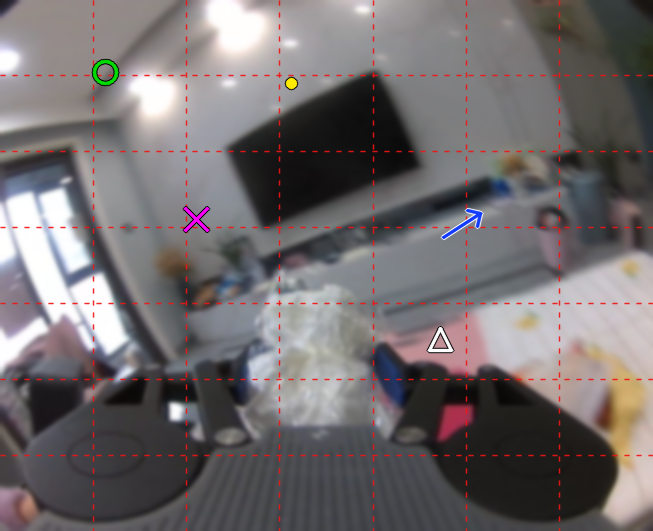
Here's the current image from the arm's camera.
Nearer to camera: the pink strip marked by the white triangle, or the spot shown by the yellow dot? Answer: In the comparison between the pink strip marked by the white triangle and the spot shown by the yellow dot, the closer to the camera is the pink strip marked by the white triangle.
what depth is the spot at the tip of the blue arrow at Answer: The spot at the tip of the blue arrow appears at a camera distance of 1.62 meters.
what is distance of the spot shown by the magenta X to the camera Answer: Looking through the camera, the spot shown by the magenta X is about 2.30 meters away.
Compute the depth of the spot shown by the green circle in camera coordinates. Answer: Measured from the camera, the spot shown by the green circle is 1.61 meters away.
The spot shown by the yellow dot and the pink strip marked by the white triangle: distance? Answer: The distance from the spot shown by the yellow dot to the pink strip marked by the white triangle is 1.83 meters.
